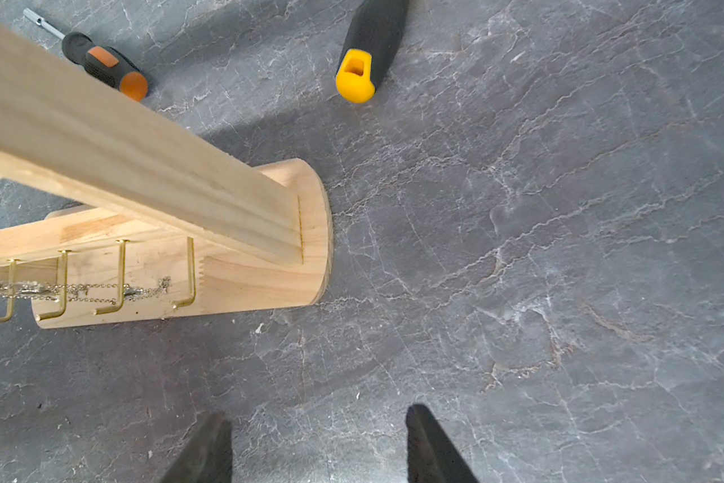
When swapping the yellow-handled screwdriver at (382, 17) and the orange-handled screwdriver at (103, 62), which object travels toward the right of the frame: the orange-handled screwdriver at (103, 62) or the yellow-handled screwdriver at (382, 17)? the orange-handled screwdriver
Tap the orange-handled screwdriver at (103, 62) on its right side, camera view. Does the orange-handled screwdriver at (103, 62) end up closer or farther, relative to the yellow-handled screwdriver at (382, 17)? farther
